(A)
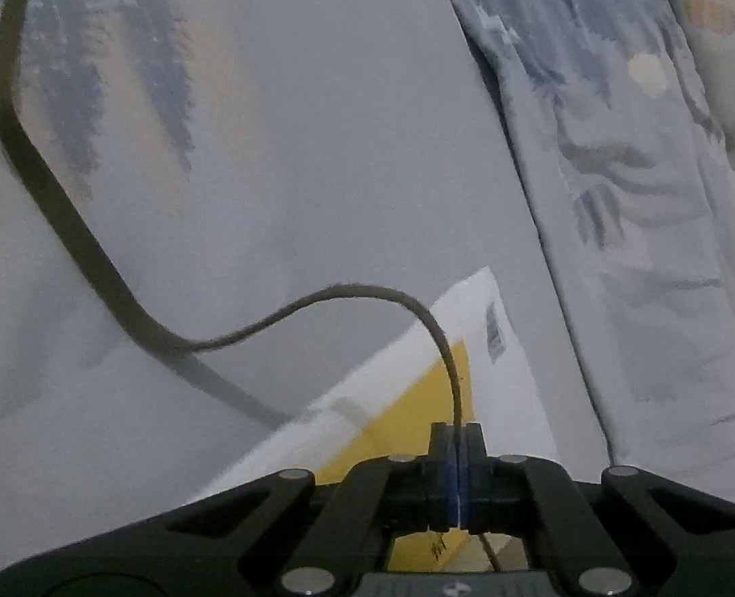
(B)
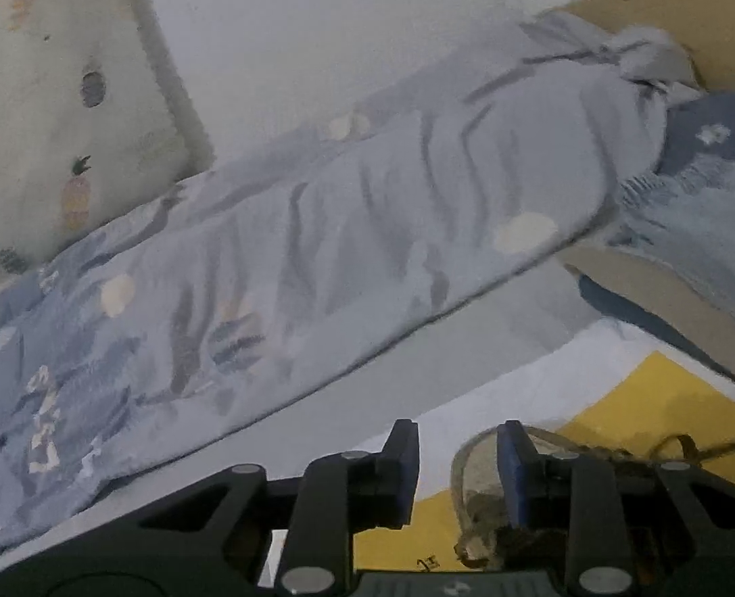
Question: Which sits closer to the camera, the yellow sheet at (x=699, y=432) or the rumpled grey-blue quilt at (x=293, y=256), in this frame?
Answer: yellow sheet

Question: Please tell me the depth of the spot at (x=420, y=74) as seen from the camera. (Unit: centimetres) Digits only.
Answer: 113.5

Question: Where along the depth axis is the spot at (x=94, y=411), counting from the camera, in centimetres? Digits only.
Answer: 68.2

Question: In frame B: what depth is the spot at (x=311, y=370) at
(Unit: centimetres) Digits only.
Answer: 60.8

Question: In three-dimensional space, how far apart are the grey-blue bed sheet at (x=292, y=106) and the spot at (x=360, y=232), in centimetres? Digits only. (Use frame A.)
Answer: 6.6

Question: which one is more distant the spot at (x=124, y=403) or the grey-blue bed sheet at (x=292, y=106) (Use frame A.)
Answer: grey-blue bed sheet at (x=292, y=106)

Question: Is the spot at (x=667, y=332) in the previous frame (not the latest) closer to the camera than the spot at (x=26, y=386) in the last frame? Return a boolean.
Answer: True

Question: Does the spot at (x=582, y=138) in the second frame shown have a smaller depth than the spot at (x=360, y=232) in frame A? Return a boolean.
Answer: False

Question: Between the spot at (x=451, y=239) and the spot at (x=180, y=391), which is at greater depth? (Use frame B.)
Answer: spot at (x=451, y=239)

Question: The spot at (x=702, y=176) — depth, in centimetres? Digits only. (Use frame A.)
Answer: 78.3

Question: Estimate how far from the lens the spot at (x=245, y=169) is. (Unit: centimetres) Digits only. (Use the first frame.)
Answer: 18.3

